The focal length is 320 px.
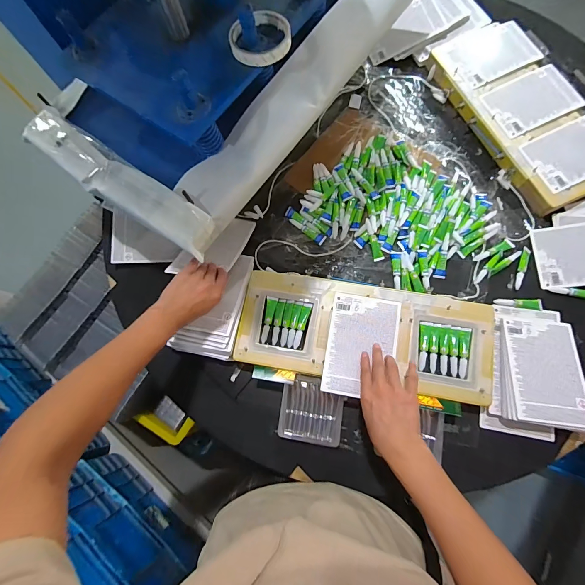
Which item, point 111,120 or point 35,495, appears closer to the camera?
point 35,495

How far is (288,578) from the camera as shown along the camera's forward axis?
0.267m

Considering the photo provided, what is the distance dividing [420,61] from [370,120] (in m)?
0.192

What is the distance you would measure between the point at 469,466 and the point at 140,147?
0.756 meters

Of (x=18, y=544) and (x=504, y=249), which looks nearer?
(x=18, y=544)

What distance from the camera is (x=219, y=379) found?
22.90 inches

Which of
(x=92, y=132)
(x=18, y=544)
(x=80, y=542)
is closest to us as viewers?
(x=18, y=544)

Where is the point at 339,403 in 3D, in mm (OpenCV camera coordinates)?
(79, 187, 536)

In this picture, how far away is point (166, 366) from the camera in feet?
1.917

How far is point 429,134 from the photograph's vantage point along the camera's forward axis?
679mm

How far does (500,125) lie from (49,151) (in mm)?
847

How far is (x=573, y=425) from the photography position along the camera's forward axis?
494 mm

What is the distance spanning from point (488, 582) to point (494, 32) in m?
0.955

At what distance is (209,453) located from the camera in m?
0.855

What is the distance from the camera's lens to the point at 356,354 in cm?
53.3

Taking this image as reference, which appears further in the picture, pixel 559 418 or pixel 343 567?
pixel 559 418

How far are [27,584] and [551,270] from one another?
782 millimetres

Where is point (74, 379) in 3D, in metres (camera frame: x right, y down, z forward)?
(-0.239, 0.095, 0.348)

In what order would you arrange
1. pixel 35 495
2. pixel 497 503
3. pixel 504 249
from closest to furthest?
pixel 35 495
pixel 504 249
pixel 497 503

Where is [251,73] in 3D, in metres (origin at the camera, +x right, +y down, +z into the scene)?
(-0.059, -0.315, 0.457)

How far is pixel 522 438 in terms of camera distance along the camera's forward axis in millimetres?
529

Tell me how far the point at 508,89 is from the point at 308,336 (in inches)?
25.10

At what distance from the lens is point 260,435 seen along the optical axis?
56.5 cm
